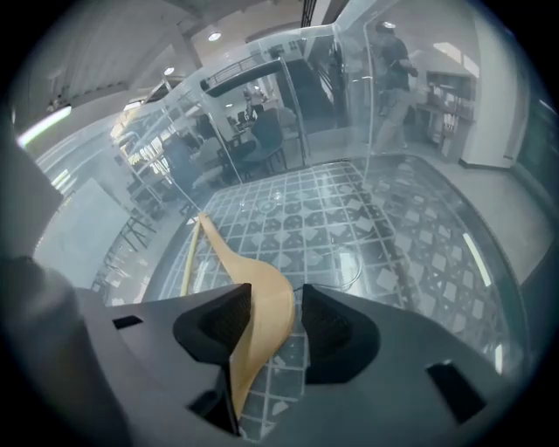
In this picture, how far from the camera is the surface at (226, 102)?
295 millimeters

